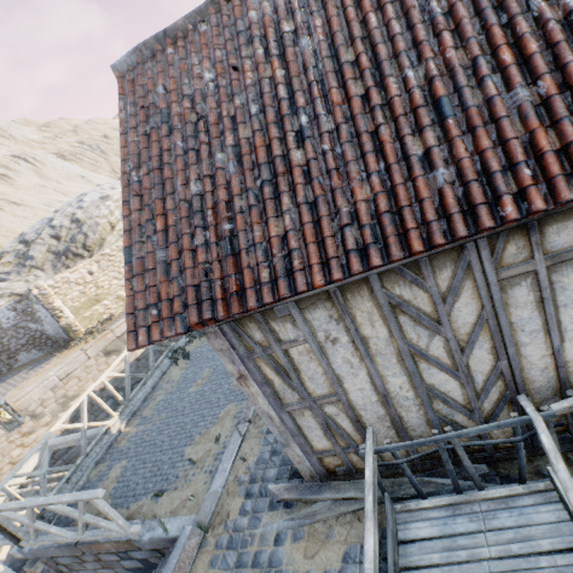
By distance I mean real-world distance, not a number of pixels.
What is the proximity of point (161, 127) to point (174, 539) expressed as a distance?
5.96 meters

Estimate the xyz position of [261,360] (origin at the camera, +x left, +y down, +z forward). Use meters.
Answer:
(0.27, 0.87, 4.45)

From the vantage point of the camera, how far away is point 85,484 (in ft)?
27.1

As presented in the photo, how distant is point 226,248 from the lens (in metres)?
4.24

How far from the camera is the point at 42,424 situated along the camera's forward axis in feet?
53.3

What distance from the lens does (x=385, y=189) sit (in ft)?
11.6

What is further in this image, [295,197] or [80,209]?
[80,209]

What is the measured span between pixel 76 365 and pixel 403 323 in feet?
56.2

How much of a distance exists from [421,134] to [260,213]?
5.72 feet

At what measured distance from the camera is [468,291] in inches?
136

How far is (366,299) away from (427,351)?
0.87 m

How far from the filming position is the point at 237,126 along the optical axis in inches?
183

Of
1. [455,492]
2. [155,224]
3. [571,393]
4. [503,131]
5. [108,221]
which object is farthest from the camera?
[108,221]

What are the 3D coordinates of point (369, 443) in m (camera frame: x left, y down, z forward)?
(-0.93, 1.74, 4.12)

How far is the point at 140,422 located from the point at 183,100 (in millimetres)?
7392

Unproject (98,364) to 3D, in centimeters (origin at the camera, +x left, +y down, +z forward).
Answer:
(835, 356, 1786)

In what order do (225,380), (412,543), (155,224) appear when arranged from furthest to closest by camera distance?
1. (225,380)
2. (155,224)
3. (412,543)

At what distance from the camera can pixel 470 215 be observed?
3.11 meters

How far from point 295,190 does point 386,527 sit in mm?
3677

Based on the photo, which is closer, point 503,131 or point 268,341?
point 503,131

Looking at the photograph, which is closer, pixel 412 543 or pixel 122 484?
pixel 412 543

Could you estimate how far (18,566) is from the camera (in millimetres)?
12263

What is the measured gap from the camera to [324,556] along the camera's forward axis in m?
4.35
